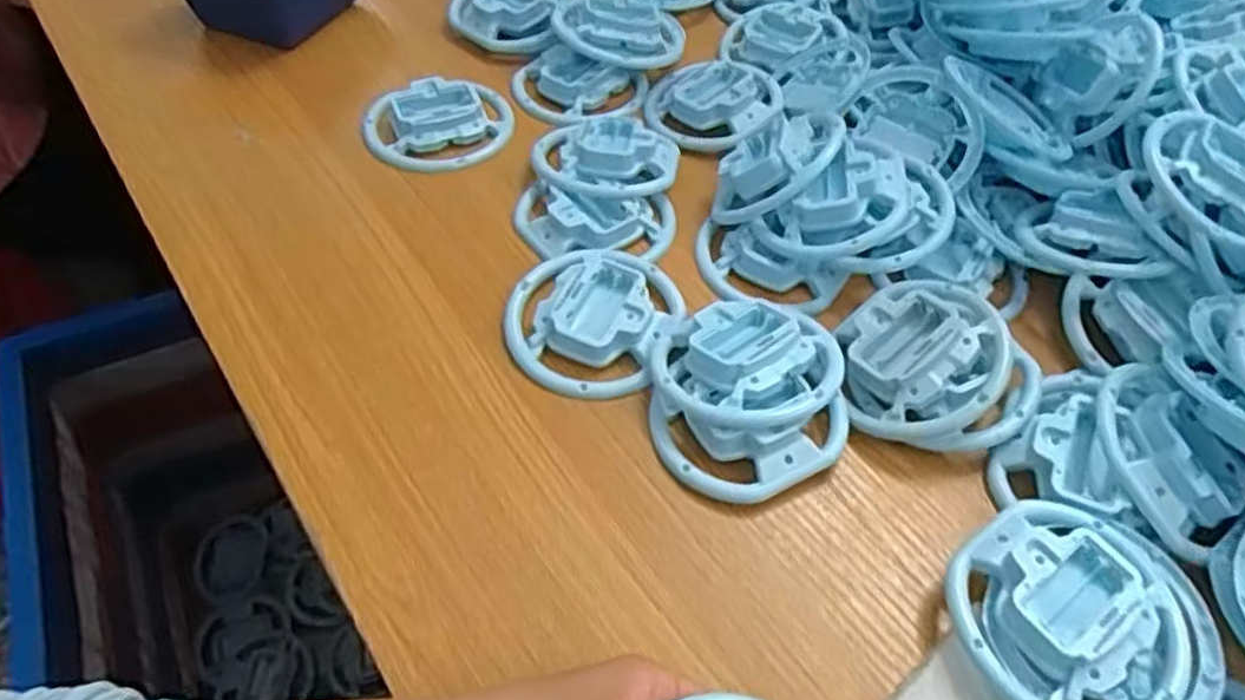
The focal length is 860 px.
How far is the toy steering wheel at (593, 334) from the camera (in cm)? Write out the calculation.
Endpoints: (502, 316), (684, 316)
Real span ≈ 10.6 cm
Span in pixels = 684 - 502 = 182 px
Depth = focal length × real span / span in pixels = 860 × 10.6 / 182 = 50.1 cm
